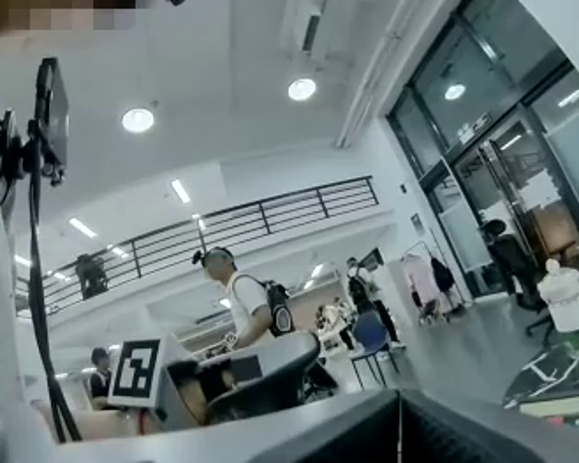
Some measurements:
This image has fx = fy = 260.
1. I need to know if pixel [208, 312] is closer than 2.1 metres to the camera. Yes or no?
no
2. Please tell me the depth of the thin pale slab seen at [557, 411] as seen from the camera.
0.18 metres
3. Who is nearer to the camera, pixel [303, 235] or pixel [500, 254]?
pixel [500, 254]
4. How distant is pixel [525, 175] from the thin pale slab seen at [557, 411]?
3.84 metres
